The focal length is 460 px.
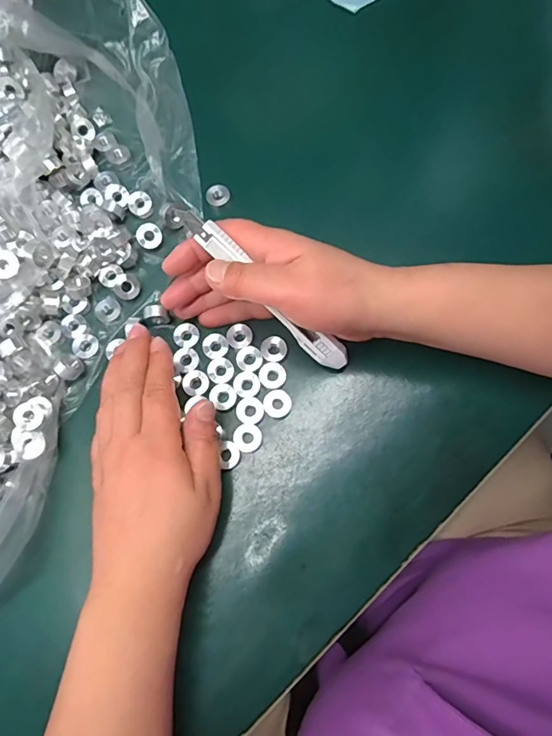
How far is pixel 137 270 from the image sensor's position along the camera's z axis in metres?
0.340

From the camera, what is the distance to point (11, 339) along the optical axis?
30.5 centimetres

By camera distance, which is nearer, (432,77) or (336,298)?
(336,298)

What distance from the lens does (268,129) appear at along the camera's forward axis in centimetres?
71.6

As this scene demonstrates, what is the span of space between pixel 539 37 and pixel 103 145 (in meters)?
0.403

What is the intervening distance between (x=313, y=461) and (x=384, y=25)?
0.529m

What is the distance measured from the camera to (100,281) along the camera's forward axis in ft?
1.081

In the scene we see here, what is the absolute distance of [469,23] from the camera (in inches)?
18.21

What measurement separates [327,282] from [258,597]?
0.192 meters

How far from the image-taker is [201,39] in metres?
0.637

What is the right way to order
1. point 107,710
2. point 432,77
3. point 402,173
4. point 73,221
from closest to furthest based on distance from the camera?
point 107,710
point 73,221
point 432,77
point 402,173

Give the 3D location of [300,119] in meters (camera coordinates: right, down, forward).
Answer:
(0.037, -0.374, 0.687)

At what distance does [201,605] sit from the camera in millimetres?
277

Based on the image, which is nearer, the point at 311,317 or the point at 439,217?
the point at 311,317

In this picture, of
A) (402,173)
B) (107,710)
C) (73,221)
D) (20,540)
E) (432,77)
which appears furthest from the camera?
(402,173)

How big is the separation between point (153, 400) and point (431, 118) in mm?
522

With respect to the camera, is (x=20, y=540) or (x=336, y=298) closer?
(x=336, y=298)

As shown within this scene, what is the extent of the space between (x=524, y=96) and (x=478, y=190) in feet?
0.435

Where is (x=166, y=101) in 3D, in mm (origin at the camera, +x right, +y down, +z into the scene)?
(-84, -206, 353)

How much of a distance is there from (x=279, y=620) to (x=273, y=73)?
0.684m

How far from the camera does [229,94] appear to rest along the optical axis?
688 mm

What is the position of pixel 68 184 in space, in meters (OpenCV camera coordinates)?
(-0.160, -0.142, 0.352)

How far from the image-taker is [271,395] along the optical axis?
1.000 feet
